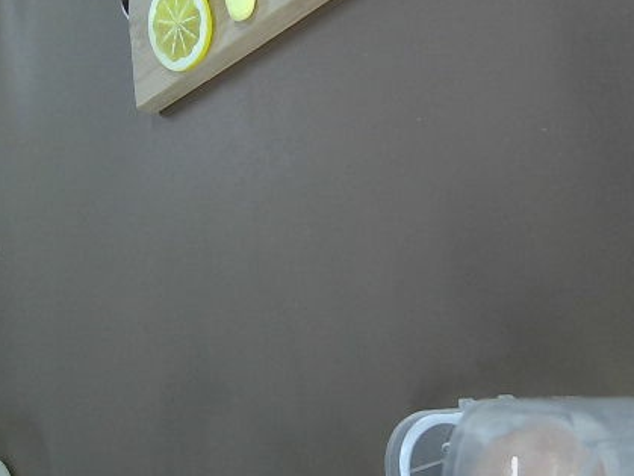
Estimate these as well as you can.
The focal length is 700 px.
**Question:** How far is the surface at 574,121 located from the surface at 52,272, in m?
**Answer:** roughly 0.471m

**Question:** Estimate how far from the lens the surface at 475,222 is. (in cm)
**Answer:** roughly 32.5cm

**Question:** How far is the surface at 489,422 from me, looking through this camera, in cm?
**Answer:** roughly 27.0cm

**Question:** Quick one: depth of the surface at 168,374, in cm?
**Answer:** roughly 48.5cm

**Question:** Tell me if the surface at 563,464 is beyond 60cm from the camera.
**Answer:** no

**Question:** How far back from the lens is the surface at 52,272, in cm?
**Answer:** roughly 61.7cm

